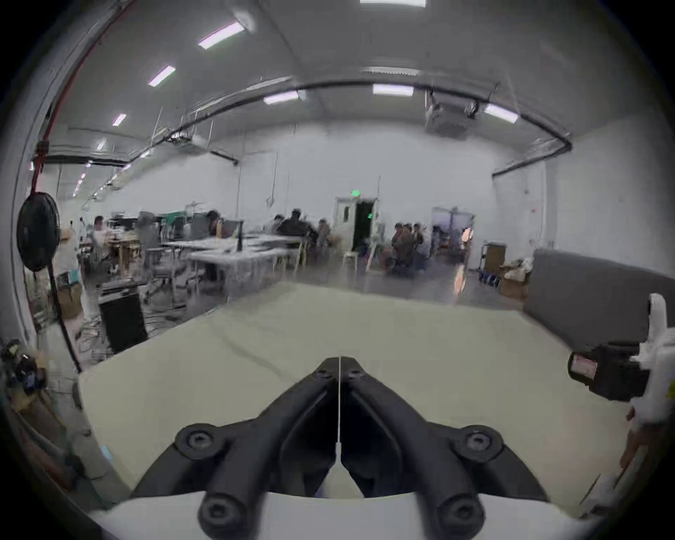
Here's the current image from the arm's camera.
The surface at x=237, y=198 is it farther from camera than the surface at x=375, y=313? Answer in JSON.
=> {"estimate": true}
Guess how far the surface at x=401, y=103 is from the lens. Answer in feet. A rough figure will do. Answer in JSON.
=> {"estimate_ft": 15}
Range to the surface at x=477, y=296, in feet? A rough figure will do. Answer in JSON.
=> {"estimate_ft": 12}
